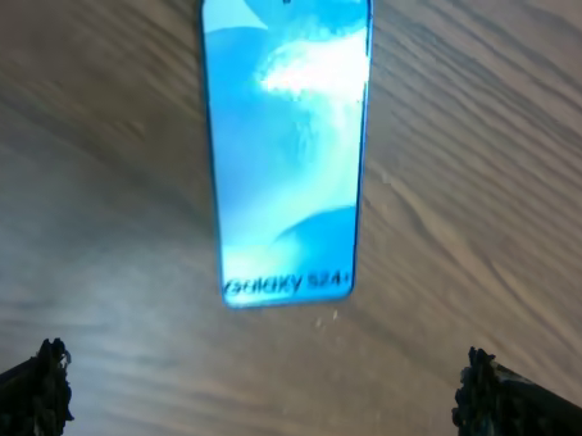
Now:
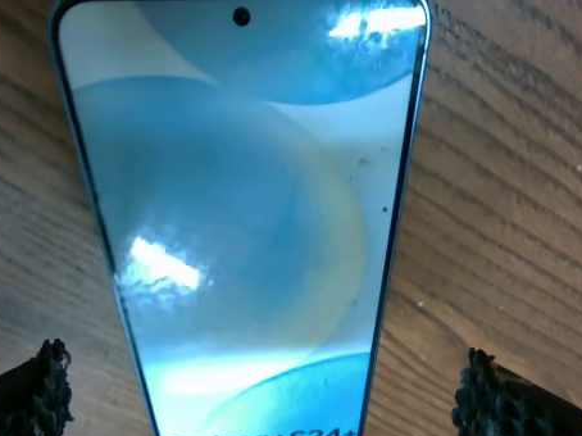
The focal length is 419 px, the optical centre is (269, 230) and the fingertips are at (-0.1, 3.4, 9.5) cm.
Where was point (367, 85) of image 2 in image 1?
[345, 32]
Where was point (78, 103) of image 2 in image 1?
[207, 41]
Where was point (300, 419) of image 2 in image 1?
[315, 261]
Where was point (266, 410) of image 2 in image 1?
[293, 252]
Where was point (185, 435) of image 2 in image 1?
[240, 275]
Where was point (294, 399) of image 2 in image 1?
[310, 243]
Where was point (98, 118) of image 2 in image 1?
[214, 52]
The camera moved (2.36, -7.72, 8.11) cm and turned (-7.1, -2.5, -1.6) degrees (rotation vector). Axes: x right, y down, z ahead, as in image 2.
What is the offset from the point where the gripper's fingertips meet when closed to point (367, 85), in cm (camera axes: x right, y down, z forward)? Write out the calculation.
Same point in image 1: (345, 32)
Lens distortion: small
Corrected for the turn = (345, 32) rotated by (7.1, 2.5, 1.6) degrees = (377, -35)
Shift in y = -35 − 85 = -120 px
Pixels from centre = -35 − 230 = -265 px
Depth = (focal length × move down − pixels from centre × move ahead) / shift = (419 × (-7.72) − (-265) × 8.11) / (-120) = (-3234.68 − (-2149.15)) / (-120) = -1085.53 / (-120) = 9.0 cm
Right of the camera = (x − centre x) × depth / focal length = (367 − 269) × 9.0 / 419 = 2.1 cm
Down from the camera = (y − centre y) × depth / focal length = (85 − 230) × 9.0 / 419 = -3.1 cm
Offset = (right, down, depth) − fingertips = (2.1, -3.1, 9.0) − (-0.1, 3.4, 9.5) = (2.2, -6.5, -0.5) cm
Would closing now pinch that exact spot? no
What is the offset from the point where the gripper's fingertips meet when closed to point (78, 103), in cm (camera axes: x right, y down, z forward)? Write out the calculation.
Same point in image 1: (207, 41)
Lens distortion: small
Corrected for the turn = (207, 41) rotated by (7.1, 2.5, 1.6) degrees = (228, -26)
Shift in x = 228 − 78 = 150 px
Pixels from centre = 228 − 269 = -41 px
Depth = (focal length × move right − pixels from centre × move ahead) / shift = (419 × 2.36 − (-41) × 8.11) / 150 = (988.84 − (-332.51)) / 150 = 1321.35 / 150 = 8.8 cm
Right of the camera = (x − centre x) × depth / focal length = (78 − 269) × 8.8 / 419 = -4.0 cm
Down from the camera = (y − centre y) × depth / focal length = (103 − 230) × 8.8 / 419 = -2.7 cm
Offset = (right, down, depth) − fingertips = (-4.0, -2.7, 8.8) − (-0.1, 3.4, 9.5) = (-3.9, -6.1, -0.7) cm
Would closing now pinch that exact spot? no
